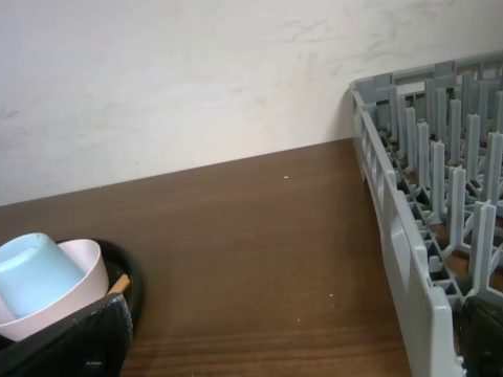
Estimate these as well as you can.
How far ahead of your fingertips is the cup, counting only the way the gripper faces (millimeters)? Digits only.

187

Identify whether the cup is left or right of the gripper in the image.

left

